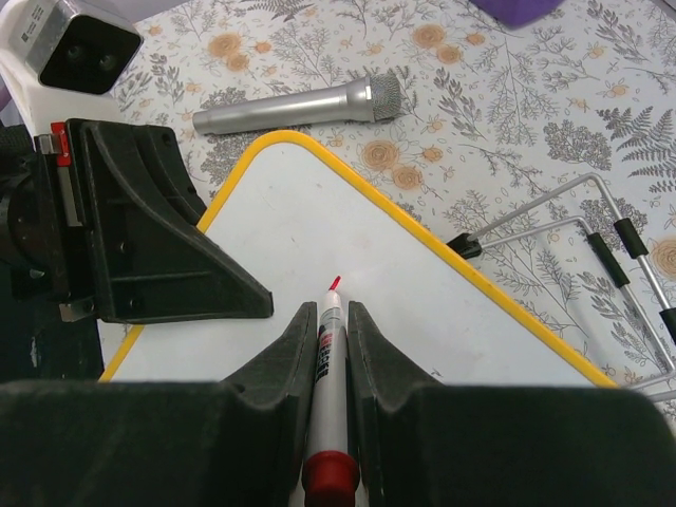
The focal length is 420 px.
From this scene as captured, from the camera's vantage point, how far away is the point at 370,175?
0.437 m

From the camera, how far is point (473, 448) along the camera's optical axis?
3.1 centimetres

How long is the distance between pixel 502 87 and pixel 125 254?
42.6 centimetres

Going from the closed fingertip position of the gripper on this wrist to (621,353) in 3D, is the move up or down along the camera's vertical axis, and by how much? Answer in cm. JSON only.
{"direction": "down", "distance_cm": 5.9}

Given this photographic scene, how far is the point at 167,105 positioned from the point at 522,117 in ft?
1.383

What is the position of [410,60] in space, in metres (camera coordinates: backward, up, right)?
(-0.491, 0.235, 0.086)

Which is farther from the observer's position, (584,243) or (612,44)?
(612,44)

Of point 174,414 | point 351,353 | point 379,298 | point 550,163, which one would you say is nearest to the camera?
point 174,414

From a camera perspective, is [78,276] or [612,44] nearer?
[78,276]

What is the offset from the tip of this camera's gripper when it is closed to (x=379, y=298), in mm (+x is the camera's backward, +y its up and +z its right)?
(-44, 0, 21)

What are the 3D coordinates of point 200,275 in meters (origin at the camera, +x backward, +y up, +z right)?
(-0.205, -0.008, -0.068)

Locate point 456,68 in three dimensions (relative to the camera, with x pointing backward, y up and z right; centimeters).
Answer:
(-47.7, 22.0, 13.7)

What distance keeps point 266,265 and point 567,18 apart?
50.2 cm

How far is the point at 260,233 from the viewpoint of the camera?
0.669 ft

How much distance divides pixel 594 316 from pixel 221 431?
390 millimetres

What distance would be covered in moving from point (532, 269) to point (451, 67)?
25.8 centimetres

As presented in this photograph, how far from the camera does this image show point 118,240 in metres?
0.205

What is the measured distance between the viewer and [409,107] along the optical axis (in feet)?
1.525

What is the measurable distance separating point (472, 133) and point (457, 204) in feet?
0.288

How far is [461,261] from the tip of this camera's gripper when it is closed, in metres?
0.066

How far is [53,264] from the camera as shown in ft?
0.650

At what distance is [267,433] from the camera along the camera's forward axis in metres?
0.049

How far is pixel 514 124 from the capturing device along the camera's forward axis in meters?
0.437

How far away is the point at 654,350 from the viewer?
335 mm

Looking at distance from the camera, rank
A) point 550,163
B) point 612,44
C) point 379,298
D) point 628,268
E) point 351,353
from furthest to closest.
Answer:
point 612,44 > point 550,163 > point 628,268 > point 379,298 > point 351,353

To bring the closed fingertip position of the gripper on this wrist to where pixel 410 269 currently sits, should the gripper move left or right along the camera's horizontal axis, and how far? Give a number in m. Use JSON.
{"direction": "right", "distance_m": 0.034}
